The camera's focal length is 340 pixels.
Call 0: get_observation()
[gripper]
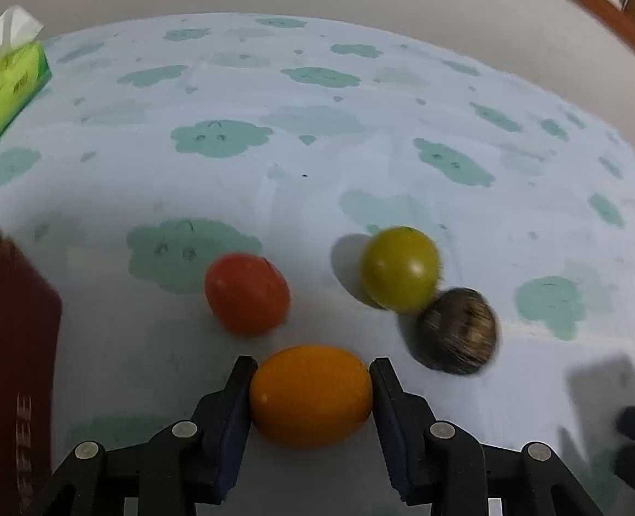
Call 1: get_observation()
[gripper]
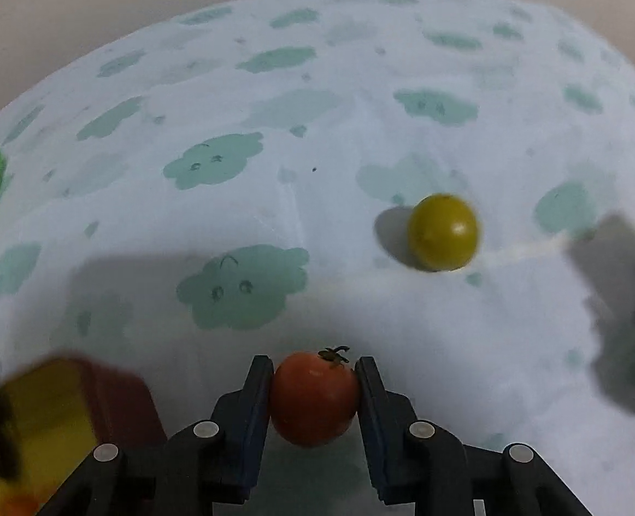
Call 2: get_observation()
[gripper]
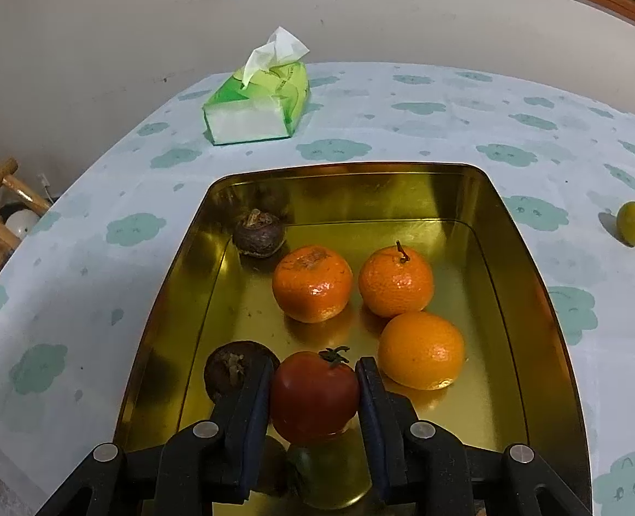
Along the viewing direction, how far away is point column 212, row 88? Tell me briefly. Close to 545mm.
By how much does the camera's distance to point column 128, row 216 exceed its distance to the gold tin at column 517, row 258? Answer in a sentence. Depth difference is 138mm.
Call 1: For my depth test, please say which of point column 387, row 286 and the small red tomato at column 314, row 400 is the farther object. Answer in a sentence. I think point column 387, row 286.
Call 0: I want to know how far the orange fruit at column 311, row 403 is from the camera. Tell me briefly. About 88mm.
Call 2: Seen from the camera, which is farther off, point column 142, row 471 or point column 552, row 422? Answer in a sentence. Point column 552, row 422 is the more distant one.
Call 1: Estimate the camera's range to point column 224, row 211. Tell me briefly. 182mm from the camera.
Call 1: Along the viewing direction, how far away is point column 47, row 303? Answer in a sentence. The depth is 159mm.
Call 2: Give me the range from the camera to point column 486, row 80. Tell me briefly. Roughly 460mm.
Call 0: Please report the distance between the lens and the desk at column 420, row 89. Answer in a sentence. It's about 296mm away.
